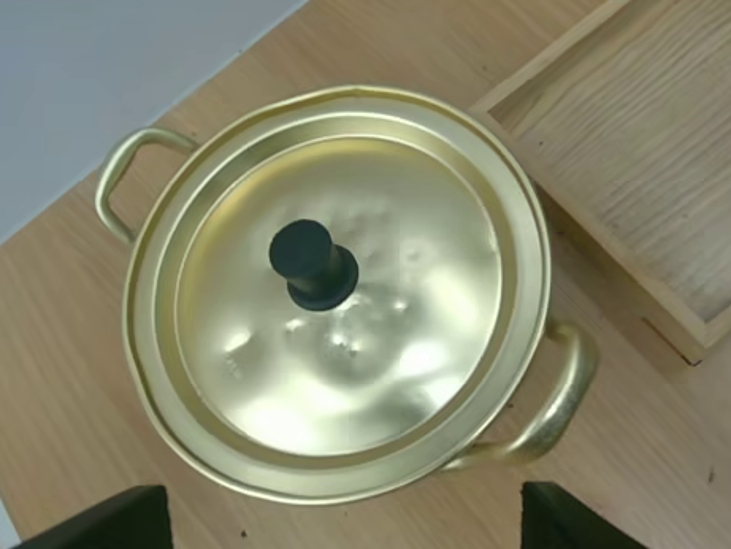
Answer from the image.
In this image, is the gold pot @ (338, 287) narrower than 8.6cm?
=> no
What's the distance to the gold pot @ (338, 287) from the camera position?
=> around 22.5cm
